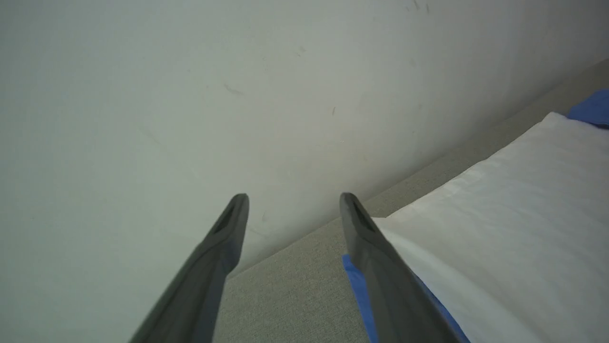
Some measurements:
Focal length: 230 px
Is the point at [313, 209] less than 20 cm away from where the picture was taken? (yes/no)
No
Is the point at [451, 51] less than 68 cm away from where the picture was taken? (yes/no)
Yes
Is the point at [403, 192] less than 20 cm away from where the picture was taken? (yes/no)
No
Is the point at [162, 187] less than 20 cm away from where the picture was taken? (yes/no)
No
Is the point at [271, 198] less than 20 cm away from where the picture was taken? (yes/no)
No
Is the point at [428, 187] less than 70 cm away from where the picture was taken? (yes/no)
Yes
